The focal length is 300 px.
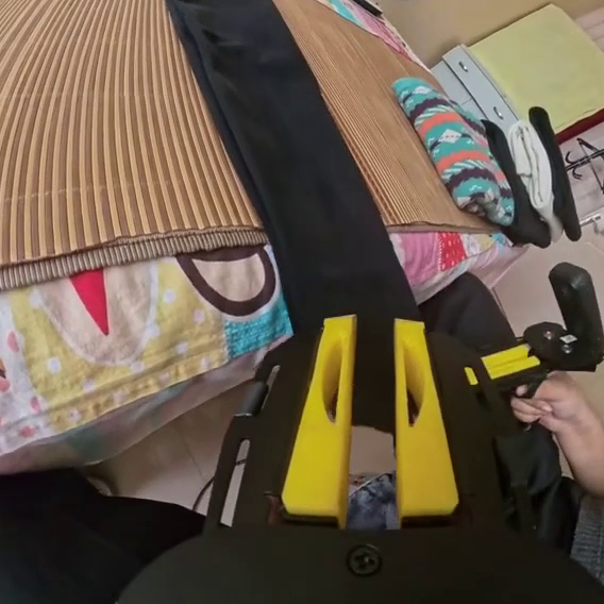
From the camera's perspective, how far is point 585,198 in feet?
5.307

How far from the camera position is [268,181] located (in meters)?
0.280

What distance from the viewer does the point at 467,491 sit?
2.08 inches

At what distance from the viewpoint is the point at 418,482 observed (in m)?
0.058

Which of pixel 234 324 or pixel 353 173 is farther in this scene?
pixel 353 173

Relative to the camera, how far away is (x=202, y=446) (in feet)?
2.718

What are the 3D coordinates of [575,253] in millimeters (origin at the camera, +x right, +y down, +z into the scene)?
(2233, -471, 1793)

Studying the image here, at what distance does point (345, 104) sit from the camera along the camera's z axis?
1.597ft

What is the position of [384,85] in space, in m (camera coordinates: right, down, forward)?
(0.189, -0.602, 0.693)

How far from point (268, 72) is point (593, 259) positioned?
2.762 metres

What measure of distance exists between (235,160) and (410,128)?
60.7cm

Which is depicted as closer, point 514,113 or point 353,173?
point 353,173

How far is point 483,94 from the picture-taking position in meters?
1.667

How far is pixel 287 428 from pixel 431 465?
0.039 m

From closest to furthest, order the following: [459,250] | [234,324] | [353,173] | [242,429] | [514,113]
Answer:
[242,429]
[234,324]
[353,173]
[459,250]
[514,113]

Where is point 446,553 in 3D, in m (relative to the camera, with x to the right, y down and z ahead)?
(0.024, 0.047, 0.039)

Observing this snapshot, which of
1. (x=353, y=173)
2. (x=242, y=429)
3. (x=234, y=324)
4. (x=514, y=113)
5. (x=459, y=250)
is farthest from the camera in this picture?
(x=514, y=113)

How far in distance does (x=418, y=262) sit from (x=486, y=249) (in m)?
0.375

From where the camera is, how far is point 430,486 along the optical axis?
57 millimetres

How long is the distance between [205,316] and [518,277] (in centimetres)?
282.9

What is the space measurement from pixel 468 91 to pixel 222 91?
239.4cm

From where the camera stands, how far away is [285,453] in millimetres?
72
